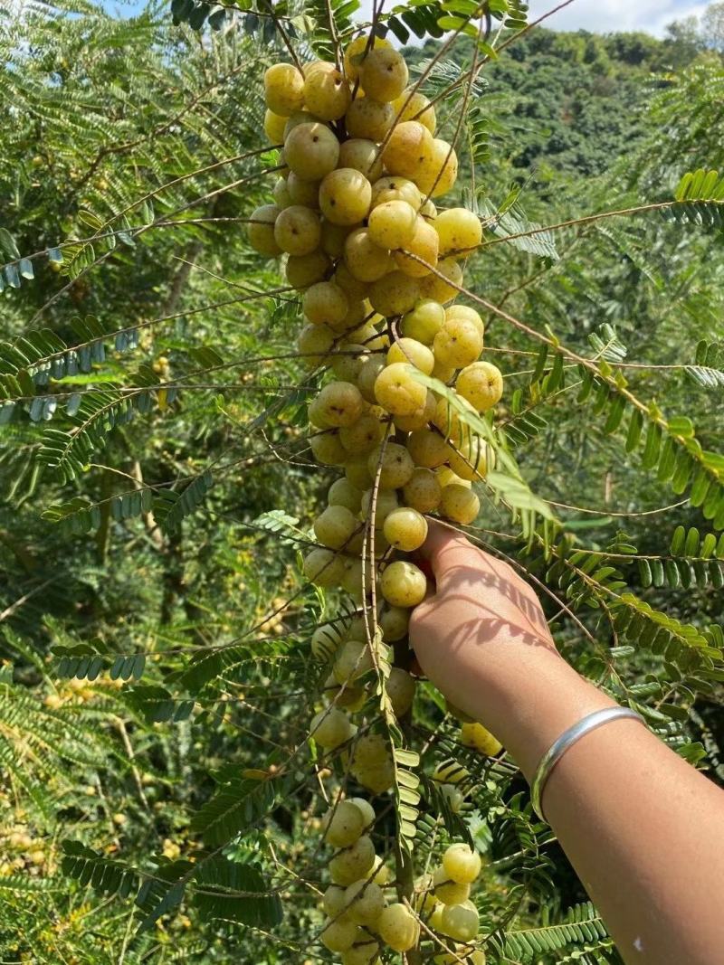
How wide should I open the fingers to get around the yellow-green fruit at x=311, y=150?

31 mm

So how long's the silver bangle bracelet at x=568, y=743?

61 mm

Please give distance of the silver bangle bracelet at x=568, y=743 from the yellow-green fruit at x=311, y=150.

334 mm

